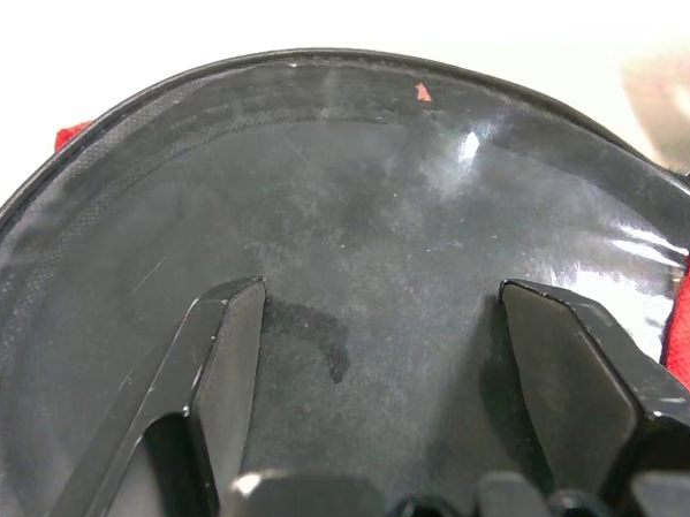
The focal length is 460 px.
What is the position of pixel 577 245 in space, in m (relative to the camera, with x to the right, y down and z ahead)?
(0.062, -0.003, 0.119)

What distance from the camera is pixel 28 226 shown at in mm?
107

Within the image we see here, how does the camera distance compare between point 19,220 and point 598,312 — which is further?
point 19,220

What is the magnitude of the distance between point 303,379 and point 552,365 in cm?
5.0

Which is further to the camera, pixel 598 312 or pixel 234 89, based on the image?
pixel 234 89

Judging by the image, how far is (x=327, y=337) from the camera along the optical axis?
0.104m

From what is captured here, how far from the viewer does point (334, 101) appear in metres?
0.141

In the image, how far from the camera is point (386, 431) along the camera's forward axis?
0.095 metres

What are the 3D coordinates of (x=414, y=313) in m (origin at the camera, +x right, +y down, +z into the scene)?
(0.016, 0.013, 0.108)

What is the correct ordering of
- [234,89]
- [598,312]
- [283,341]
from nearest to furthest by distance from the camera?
[598,312] → [283,341] → [234,89]

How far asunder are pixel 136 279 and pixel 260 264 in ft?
0.098

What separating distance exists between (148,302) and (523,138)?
0.117 meters

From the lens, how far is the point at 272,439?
93 millimetres

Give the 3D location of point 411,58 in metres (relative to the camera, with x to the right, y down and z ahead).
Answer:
(0.022, -0.067, 0.149)

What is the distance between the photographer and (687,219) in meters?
0.125

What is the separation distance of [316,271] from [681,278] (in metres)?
0.096

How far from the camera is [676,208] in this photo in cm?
12.6

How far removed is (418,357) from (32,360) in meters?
0.084

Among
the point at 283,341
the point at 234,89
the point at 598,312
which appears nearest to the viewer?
the point at 598,312

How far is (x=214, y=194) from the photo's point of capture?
12.4 cm

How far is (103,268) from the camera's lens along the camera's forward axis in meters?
0.110

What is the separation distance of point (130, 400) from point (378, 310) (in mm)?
60

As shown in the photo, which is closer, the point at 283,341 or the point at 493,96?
the point at 283,341
